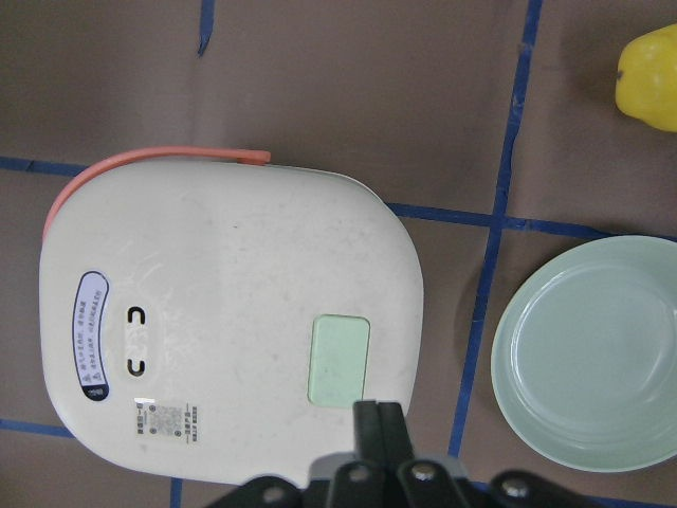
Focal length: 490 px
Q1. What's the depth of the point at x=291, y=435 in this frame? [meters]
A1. Approximately 0.234m

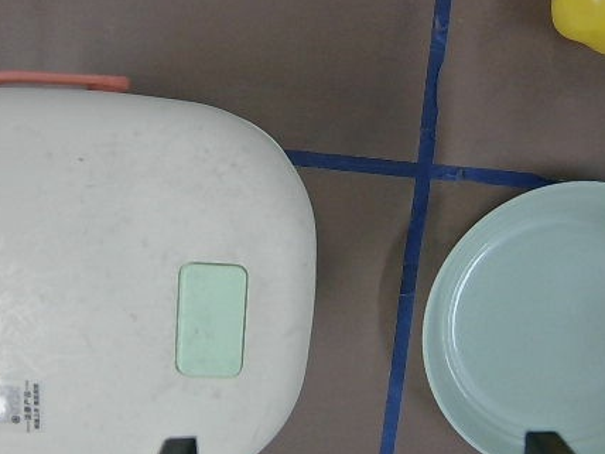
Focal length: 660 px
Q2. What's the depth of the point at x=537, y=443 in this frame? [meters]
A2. Approximately 0.143m

